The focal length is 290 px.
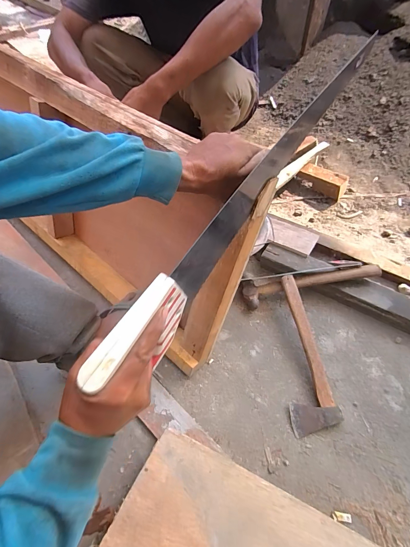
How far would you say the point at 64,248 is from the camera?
787mm

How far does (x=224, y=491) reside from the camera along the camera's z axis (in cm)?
44.2

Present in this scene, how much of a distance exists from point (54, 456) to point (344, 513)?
492 mm

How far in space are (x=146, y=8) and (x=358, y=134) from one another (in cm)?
83.1

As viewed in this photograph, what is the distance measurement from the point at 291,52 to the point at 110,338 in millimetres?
1469

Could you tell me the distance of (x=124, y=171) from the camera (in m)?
0.317

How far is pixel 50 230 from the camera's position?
82.0 cm

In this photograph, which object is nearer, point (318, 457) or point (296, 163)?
point (318, 457)

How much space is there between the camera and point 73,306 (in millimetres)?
510

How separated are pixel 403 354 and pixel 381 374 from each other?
8.0 centimetres

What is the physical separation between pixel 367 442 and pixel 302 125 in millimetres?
576

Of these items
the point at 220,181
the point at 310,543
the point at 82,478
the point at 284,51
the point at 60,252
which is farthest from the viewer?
the point at 284,51

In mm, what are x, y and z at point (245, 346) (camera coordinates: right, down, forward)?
(94, 169, 677)

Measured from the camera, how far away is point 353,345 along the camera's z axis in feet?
2.232

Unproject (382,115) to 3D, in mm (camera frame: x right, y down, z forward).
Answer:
(664, -590, 1087)

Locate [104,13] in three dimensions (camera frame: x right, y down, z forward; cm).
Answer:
(-29.8, -77.4, 86.4)

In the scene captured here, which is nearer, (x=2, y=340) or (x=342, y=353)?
(x=2, y=340)

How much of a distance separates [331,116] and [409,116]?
26.4 cm

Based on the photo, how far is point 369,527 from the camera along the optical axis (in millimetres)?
475

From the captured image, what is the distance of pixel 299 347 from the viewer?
68.3 cm

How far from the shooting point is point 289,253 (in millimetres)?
794

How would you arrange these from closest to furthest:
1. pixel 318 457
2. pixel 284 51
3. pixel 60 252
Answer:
pixel 318 457 → pixel 60 252 → pixel 284 51
